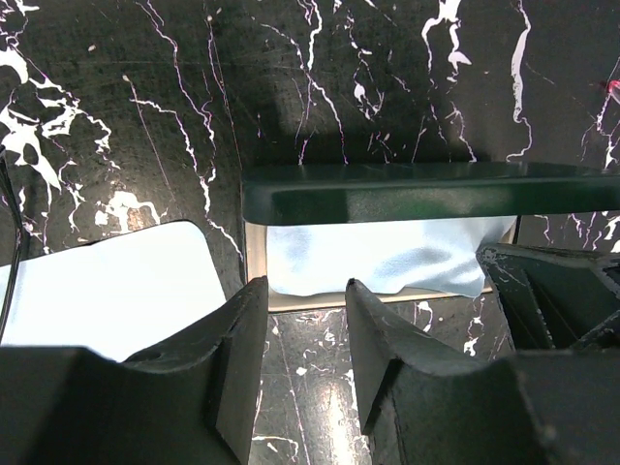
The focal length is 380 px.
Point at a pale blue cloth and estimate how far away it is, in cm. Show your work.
Pixel: (378, 258)
Edge pixels: (269, 269), (476, 260)
Size in pixels = sqrt((476 - 269)^2 + (269 - 260)^2) = 207 px
True size ≈ 12.4 cm
Distance from the camera = focal length * true size / size in pixels = 380 * 12.4 / 207 = 22.8 cm
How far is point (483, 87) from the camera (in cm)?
20.9
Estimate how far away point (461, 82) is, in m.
0.21
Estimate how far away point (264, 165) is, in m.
0.20
